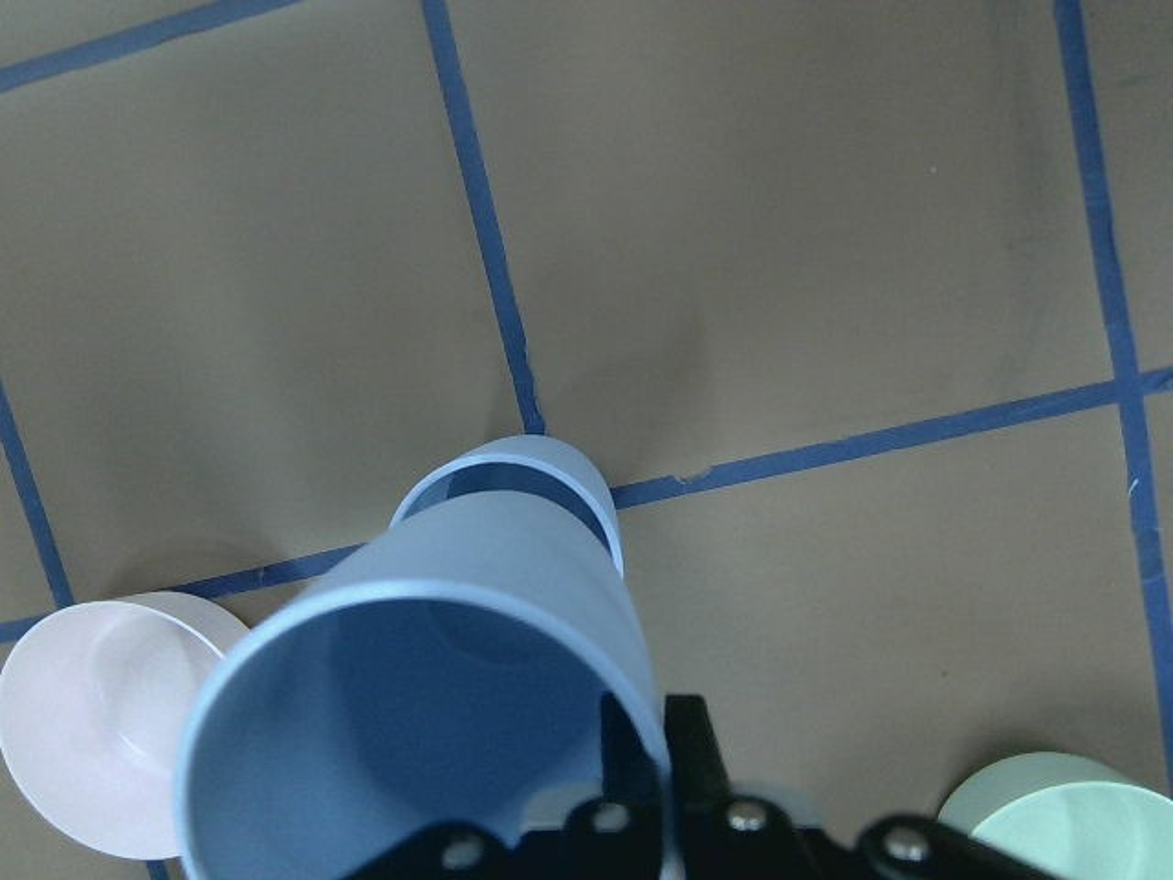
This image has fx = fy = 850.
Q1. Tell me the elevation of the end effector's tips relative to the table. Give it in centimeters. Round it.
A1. 21cm

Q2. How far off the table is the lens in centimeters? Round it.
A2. 36cm

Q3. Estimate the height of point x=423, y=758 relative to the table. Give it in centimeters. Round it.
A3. 18cm

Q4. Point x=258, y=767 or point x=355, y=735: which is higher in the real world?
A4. Point x=258, y=767

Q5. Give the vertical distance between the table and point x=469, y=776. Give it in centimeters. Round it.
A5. 18cm

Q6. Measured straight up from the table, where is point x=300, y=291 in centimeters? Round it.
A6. 0cm

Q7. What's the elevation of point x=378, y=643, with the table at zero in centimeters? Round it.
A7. 16cm

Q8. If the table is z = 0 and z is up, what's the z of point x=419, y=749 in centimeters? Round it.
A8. 18cm

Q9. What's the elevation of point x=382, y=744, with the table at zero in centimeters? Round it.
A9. 18cm

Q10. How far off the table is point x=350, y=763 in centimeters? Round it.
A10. 19cm

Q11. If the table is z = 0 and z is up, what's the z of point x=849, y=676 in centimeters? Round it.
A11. 0cm

